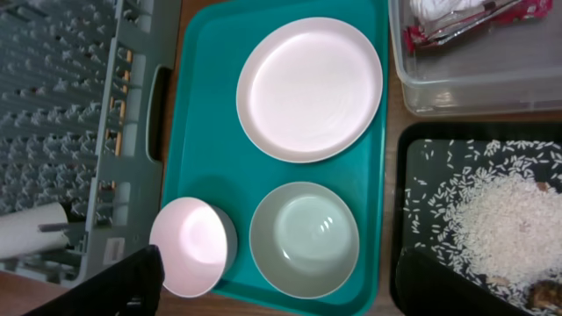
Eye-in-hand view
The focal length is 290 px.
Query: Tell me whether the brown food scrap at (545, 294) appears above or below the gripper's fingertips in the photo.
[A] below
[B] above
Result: [A] below
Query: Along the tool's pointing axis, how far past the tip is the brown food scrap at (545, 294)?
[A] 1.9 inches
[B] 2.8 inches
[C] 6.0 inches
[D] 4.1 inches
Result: [D] 4.1 inches
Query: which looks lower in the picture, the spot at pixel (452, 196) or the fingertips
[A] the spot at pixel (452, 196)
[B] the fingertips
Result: [B] the fingertips
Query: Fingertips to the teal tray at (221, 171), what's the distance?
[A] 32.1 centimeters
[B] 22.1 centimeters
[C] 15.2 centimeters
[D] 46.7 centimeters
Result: [A] 32.1 centimeters
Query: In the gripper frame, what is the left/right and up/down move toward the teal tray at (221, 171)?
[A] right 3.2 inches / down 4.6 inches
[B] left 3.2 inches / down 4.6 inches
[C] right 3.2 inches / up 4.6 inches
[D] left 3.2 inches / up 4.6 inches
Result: [B] left 3.2 inches / down 4.6 inches
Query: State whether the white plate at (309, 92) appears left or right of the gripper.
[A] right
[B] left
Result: [A] right
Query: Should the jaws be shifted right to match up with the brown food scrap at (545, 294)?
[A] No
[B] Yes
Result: [B] Yes
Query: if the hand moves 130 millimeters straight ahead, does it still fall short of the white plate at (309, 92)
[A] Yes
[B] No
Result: [A] Yes
